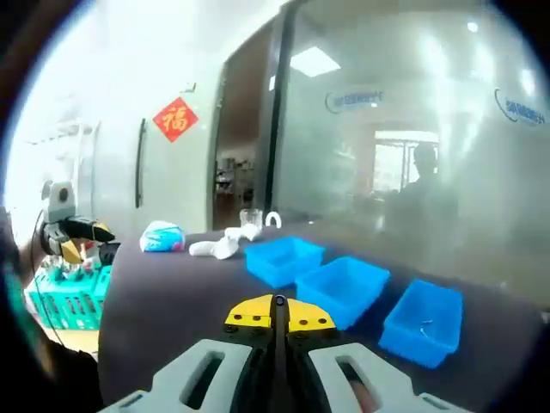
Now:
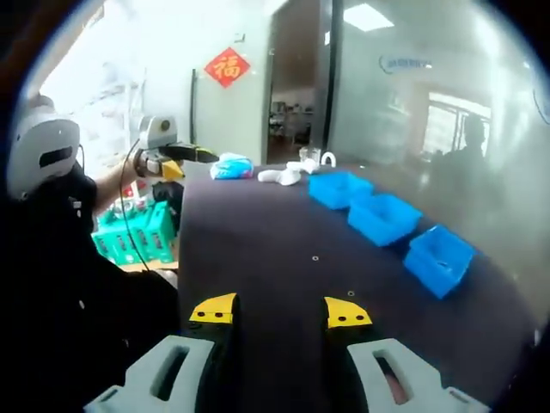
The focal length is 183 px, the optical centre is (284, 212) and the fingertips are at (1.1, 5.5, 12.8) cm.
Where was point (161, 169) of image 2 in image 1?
[62, 250]
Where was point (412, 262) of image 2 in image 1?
[390, 341]
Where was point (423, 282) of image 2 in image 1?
[407, 357]
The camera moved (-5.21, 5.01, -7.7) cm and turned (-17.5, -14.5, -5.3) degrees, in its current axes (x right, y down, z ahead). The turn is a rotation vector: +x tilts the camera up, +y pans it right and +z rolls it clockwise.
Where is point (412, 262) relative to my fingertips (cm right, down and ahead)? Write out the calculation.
Same point in image 1: (390, 341)
Lens distortion: too large to triangulate
Depth ≈ 25.6 cm
Right of the camera ≈ 22.7 cm
Down from the camera ≈ 8.9 cm
From the fingertips = (right, down, depth) - fingertips = (22.7, 8.9, 25.6) - (1.1, 5.5, 12.8) = (21.6, 3.4, 12.8) cm
Is that point where the fingertips would close? no
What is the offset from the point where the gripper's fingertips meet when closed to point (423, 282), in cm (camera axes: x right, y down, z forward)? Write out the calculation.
Same point in image 1: (407, 357)
Lens distortion: too large to triangulate
Depth ≈ 23.2 cm
Right of the camera ≈ 24.1 cm
Down from the camera ≈ 12.2 cm
From the fingertips = (right, down, depth) - fingertips = (24.1, 12.2, 23.2) - (1.1, 5.5, 12.8) = (23.0, 6.7, 10.4) cm
Is that point where the fingertips would close? no
